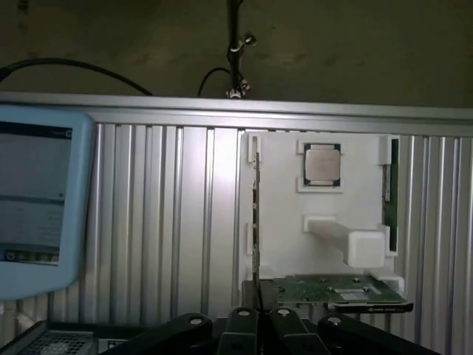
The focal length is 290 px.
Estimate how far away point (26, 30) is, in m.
1.235
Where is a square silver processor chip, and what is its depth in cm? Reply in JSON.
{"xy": [322, 157], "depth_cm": 35.1}
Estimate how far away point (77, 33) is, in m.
1.235
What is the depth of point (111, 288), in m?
0.371
